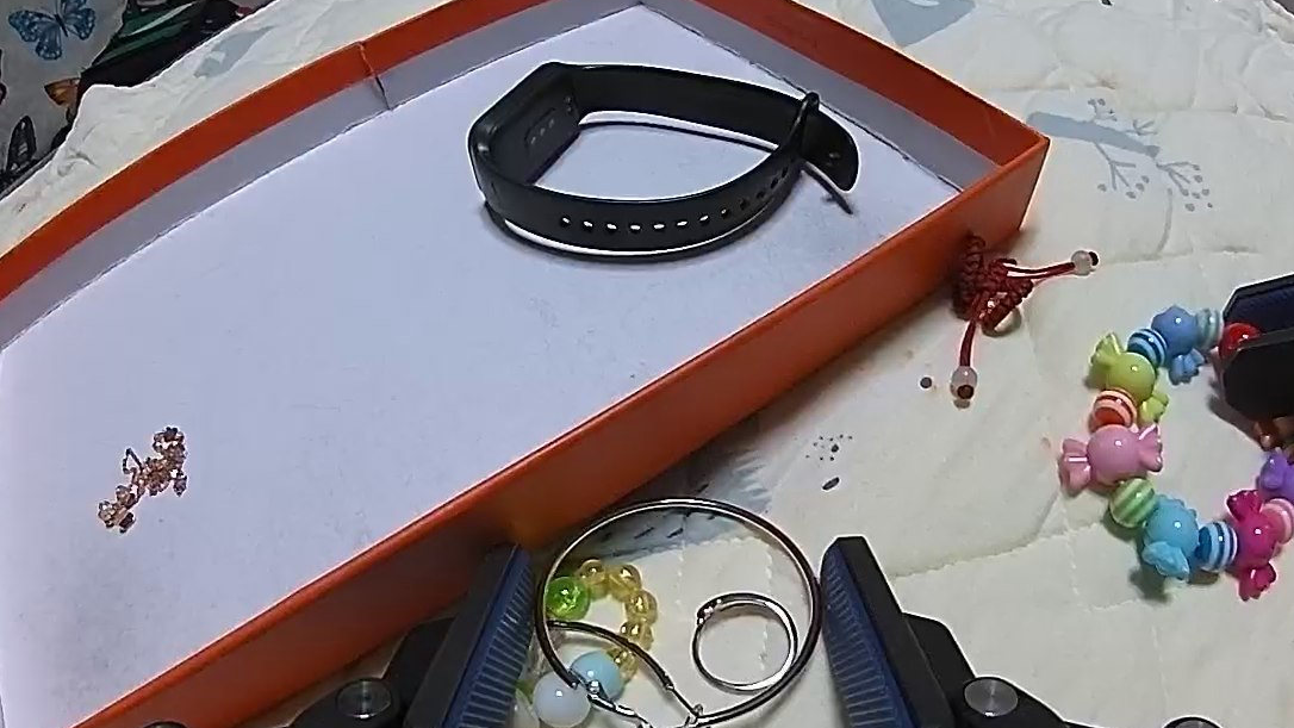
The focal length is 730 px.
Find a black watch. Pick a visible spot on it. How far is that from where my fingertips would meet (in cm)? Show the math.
Where the fingertips would meet: at (676, 553), depth ≈ 13.1 cm
Black watch: at (528, 129), depth ≈ 19.3 cm
Ahead = object depth − fingertip depth = 19.3 − 13.1 = 6.2 cm
Right of the fingertips ≈ -4.1 cm
Down from the fingertips ≈ -9.9 cm
Straight-line distance = √(ahead² + right² + down²) = √(6.2² + (-4.1)² + (-9.9)²) = 12.4 cm
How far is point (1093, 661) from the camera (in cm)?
10.8
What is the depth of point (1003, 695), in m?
0.08
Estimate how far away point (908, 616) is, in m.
0.10
